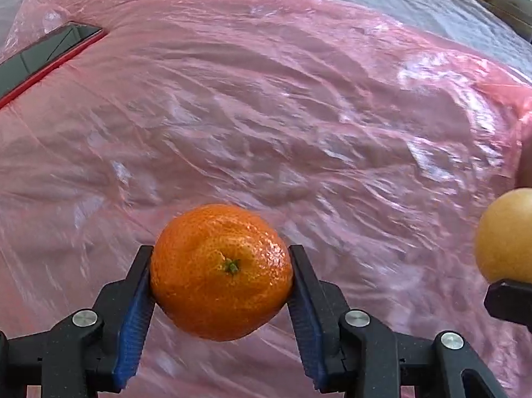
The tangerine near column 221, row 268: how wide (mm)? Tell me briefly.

41mm or so.

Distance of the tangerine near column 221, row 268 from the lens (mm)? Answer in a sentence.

I'd say 85mm.

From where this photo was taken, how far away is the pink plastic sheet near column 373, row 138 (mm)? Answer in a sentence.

That's 249mm.

